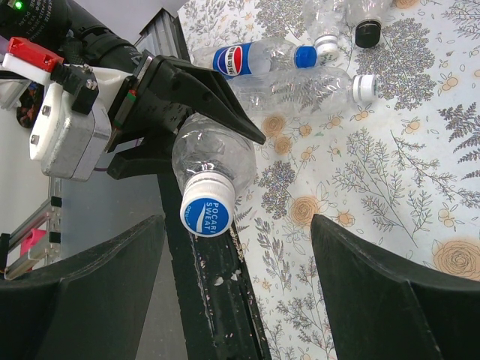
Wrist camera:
Would you need to slide right to line up with the blue-labelled bottle at <214, 164>?
a: Yes
b: No
b
how far to the white ribbed cap at <325, 44> from the fingertips
a: 0.25 metres
b: 0.35 metres
b
Along the gripper's forward direction, how far do the fingertips have left to the dark cap at <369, 30>?
a: 0.30 metres
b: 0.15 metres
c: 0.60 metres
a
